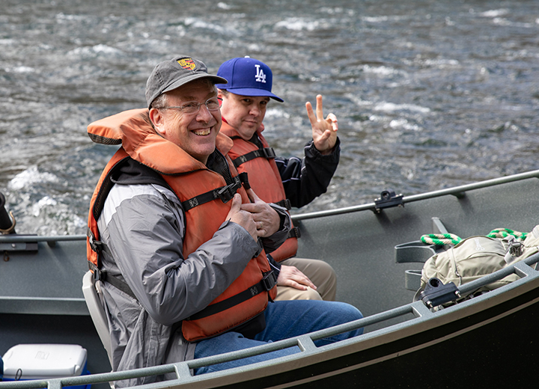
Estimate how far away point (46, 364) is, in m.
4.676
